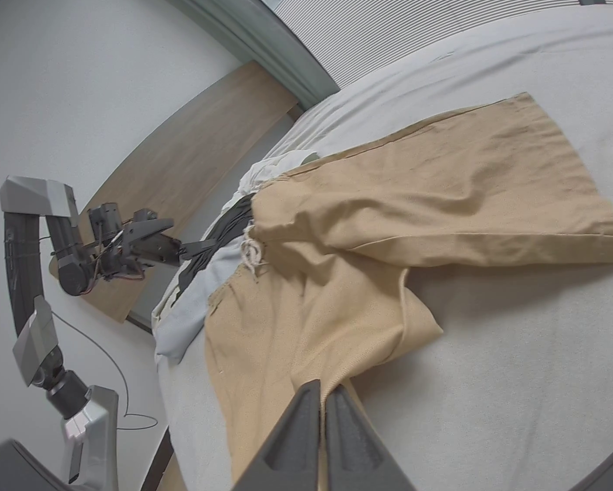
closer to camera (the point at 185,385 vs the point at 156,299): The point at 185,385
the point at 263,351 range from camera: 8.7 in
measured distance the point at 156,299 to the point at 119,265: 27.7 in
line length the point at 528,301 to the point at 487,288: 1.1 in
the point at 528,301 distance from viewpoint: 3.5 in
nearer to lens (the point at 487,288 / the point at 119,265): The point at 487,288
